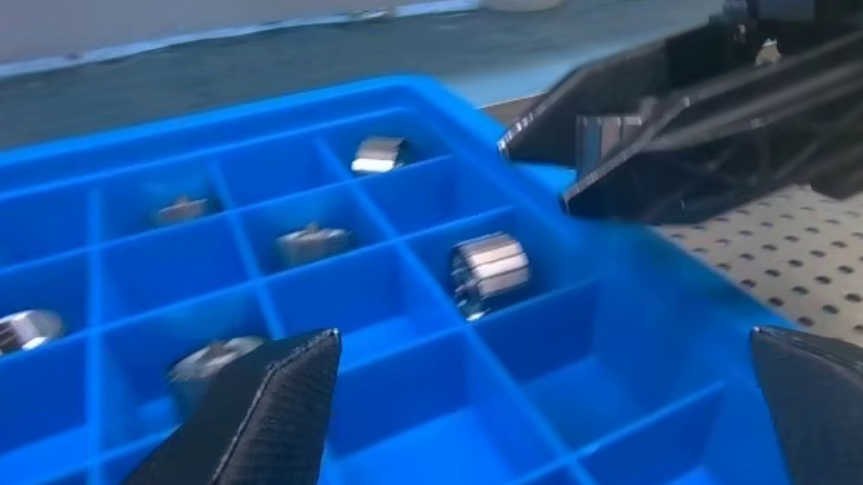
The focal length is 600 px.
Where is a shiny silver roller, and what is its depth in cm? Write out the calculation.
Pixel: (489, 265)
Edges: (452, 286), (528, 261)
Span in pixels = √((528 - 452)² + (286 - 261)²) = 80 px
Physical span ≈ 3.1 cm
Distance from the camera = focal length · physical span / span in pixels = 600 · 3.1 / 80 = 23.2 cm
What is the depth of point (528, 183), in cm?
23.4
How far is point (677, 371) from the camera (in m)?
0.18
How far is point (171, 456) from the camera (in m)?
0.07
